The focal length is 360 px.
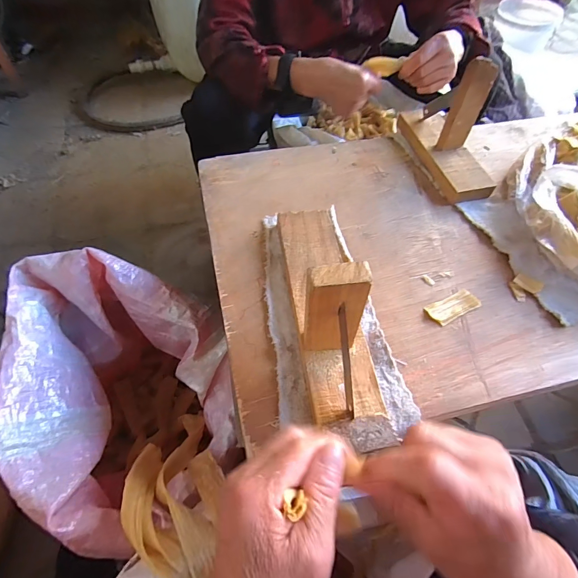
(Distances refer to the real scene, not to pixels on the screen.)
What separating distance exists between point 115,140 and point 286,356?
1.20 m

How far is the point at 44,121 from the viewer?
1.26 metres

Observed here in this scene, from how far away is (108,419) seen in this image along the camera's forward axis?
47.3cm

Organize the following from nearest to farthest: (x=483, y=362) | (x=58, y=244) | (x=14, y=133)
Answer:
(x=483, y=362) → (x=58, y=244) → (x=14, y=133)

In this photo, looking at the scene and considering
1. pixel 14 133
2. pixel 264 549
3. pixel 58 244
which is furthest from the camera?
pixel 14 133

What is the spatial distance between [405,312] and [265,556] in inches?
10.25

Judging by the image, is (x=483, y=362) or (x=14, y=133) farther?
(x=14, y=133)

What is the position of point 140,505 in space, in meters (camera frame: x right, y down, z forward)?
(-0.131, 0.191, 0.320)

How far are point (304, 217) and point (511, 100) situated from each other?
1.06 m

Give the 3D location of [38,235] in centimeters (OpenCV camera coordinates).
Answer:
(-68.4, -14.5, 99.2)

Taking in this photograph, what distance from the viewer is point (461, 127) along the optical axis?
463 millimetres

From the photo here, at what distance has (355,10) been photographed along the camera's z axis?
66.9 centimetres

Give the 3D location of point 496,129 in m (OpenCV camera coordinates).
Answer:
(0.323, -0.248, 0.566)

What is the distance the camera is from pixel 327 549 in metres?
0.18

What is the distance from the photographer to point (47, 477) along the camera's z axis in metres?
0.36

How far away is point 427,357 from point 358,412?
0.10m

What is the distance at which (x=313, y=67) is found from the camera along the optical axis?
21.41 inches

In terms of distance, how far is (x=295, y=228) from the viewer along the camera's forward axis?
1.317ft

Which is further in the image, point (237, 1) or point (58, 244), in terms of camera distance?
point (58, 244)

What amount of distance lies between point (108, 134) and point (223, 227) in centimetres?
106.3

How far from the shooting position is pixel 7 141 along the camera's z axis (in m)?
1.21

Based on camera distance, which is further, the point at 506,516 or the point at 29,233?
the point at 29,233

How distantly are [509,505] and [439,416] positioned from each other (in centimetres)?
13.5
